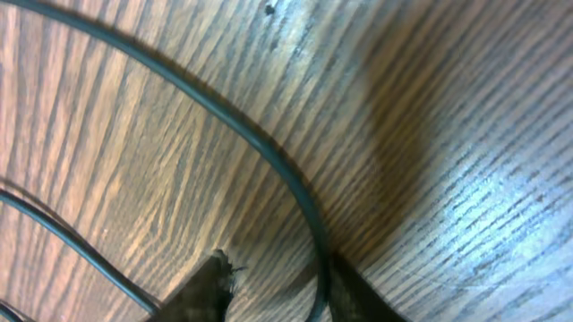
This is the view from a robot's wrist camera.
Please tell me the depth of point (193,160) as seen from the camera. From the viewpoint of this photo, point (193,160) is 9.6 centimetres away.
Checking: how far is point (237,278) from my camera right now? The distance between the lens and point (237,278) is 11.1 centimetres.
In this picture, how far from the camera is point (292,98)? Along the camera's viewing axis, point (292,98) is 7.9 centimetres out.
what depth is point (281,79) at The distance from the camera to point (281,79) is 7.8 centimetres.
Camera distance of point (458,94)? The camera sees point (458,94) at a depth of 6.8 centimetres.
